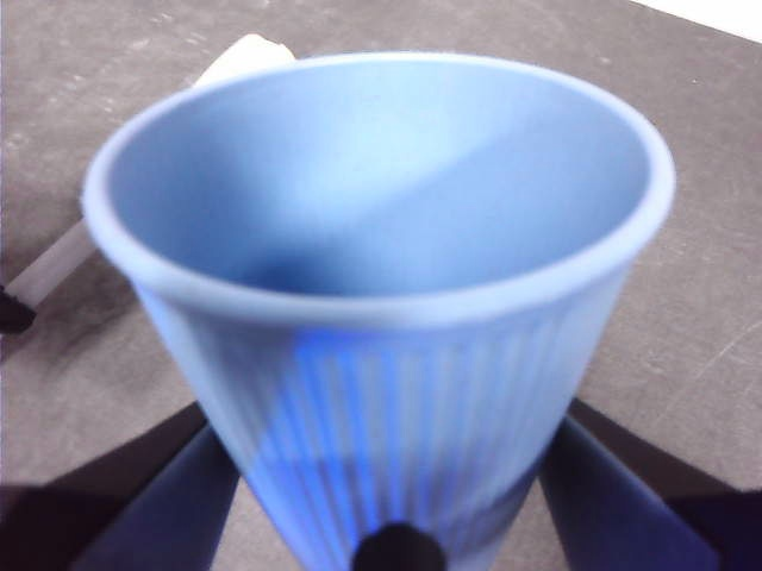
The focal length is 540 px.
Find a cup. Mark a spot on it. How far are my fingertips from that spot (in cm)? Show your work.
Where the fingertips would meet: at (390, 387), depth: about 13.4 cm
Cup: at (374, 249), depth: about 12.8 cm
Ahead = object depth - fingertip depth = 12.8 - 13.4 = -0.6 cm
Right of the fingertips: about -0.4 cm
Down from the fingertips: about -3.4 cm
Total distance = sqrt(ahead^2 + right^2 + down^2) = sqrt((-0.6)^2 + (-0.4)^2 + (-3.4)^2) = 3.5 cm
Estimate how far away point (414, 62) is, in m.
0.106
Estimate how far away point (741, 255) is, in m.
0.397
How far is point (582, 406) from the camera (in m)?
0.106
